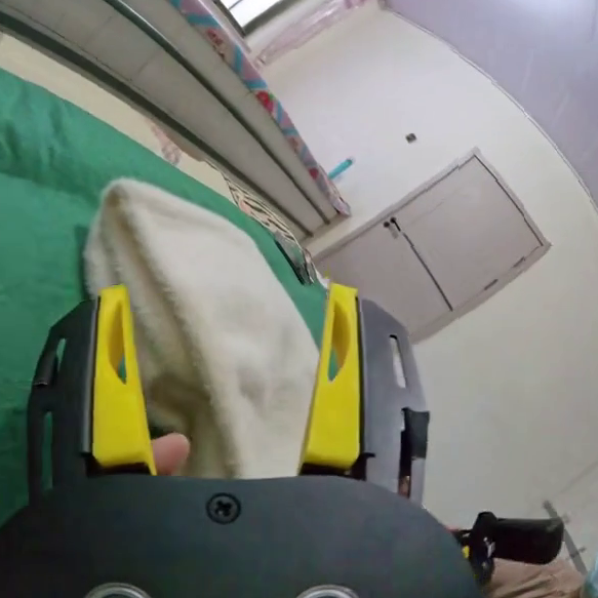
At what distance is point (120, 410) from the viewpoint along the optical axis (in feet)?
0.207

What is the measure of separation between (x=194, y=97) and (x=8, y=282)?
117.9 centimetres

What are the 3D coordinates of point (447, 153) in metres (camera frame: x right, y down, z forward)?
(1.530, -1.376, 2.481)

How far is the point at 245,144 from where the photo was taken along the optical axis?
135.1 centimetres

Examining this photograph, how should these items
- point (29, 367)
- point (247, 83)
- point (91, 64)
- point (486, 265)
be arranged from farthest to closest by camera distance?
point (486, 265)
point (247, 83)
point (91, 64)
point (29, 367)

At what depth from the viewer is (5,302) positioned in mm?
124

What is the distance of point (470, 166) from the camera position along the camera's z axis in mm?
2387

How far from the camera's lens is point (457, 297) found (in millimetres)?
2393

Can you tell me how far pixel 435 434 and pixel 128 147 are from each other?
2.708 m

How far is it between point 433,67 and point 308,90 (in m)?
1.560

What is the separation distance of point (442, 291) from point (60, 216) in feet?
8.858

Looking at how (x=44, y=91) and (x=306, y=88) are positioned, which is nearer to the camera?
(x=44, y=91)

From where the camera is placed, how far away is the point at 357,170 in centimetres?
276.1

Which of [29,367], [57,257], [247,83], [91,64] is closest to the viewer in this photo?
[29,367]

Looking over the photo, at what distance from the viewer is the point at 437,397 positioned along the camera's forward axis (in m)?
2.271

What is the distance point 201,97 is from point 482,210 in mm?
2504

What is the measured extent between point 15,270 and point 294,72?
4.149 metres

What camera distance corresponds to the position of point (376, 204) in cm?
267.8

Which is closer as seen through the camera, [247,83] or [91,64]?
[91,64]

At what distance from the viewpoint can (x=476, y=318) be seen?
2271 mm

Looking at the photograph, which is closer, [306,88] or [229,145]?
[229,145]

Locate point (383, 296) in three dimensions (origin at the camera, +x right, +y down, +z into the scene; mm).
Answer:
(769, -16, 2608)

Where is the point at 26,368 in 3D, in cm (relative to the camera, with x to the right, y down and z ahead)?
(-16.6, 4.7, 12.2)
